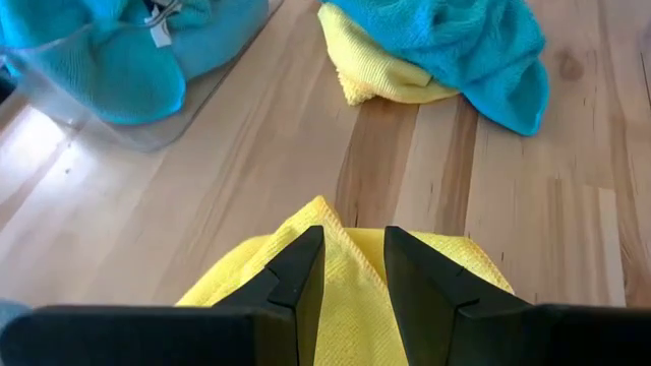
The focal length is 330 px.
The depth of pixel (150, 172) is 0.25 meters.
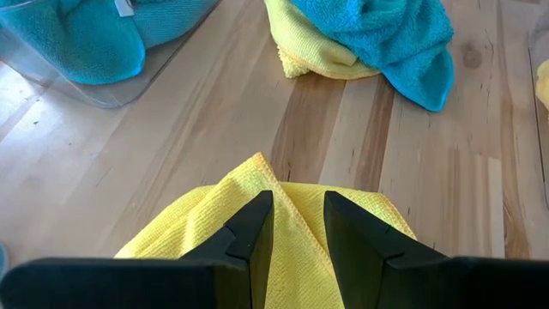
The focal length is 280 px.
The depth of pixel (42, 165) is 0.22 meters.
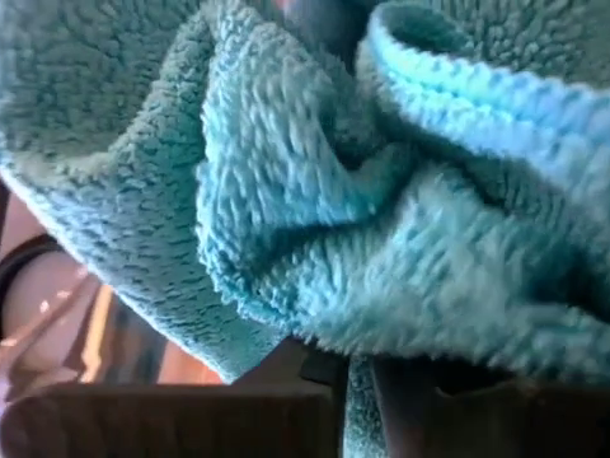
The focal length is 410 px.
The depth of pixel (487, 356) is 0.06 meters.
